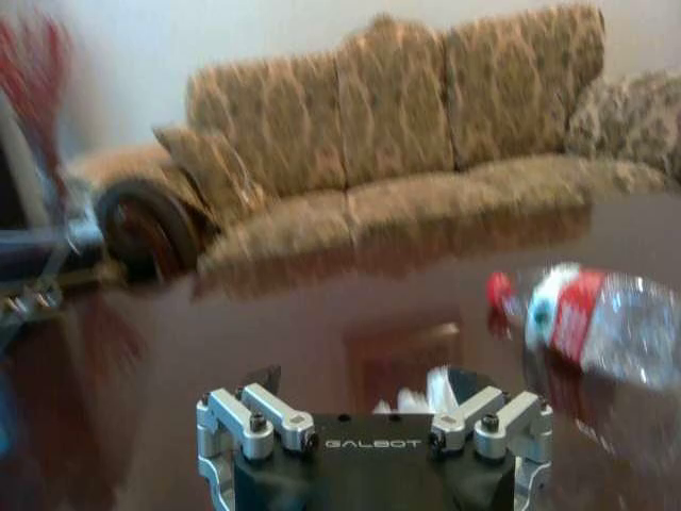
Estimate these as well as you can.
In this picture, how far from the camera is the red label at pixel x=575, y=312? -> Roughly 34.5 centimeters
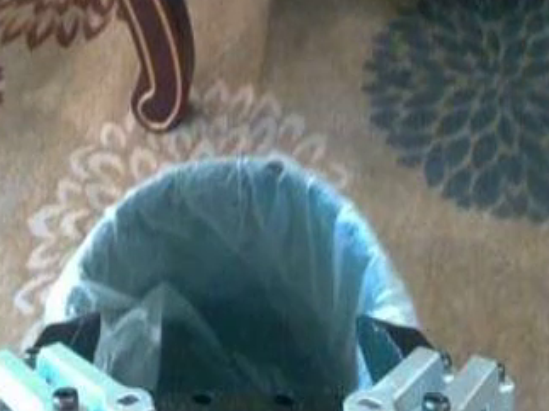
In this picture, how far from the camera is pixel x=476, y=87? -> Roughly 83.8 centimeters
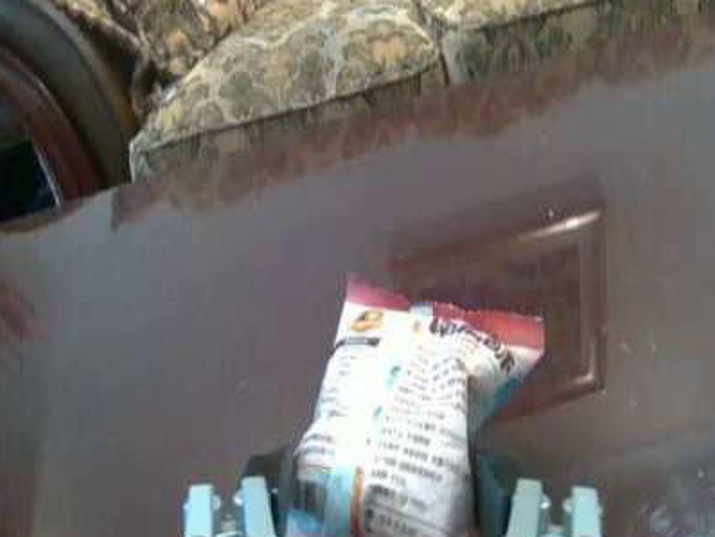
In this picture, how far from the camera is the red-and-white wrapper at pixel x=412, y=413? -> Roughly 19.5 centimeters
